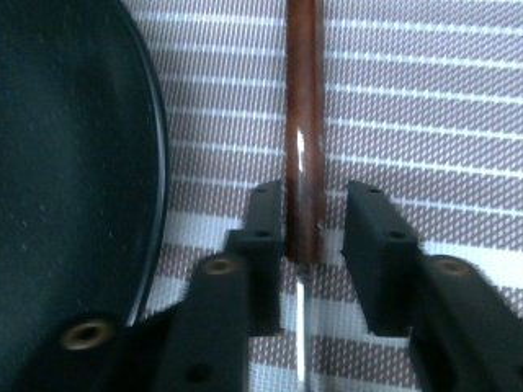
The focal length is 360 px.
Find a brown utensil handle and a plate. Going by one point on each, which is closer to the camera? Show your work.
Brown utensil handle: pixel (303, 98), depth ≈ 9.7 cm
Plate: pixel (31, 164), depth ≈ 12.3 cm
Comparison: 9.7 < 12.3
Answer: brown utensil handle
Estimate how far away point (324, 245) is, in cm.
10.6
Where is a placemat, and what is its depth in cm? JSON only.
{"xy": [463, 123], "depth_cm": 11.8}
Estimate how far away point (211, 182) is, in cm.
12.5
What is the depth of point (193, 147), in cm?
12.7
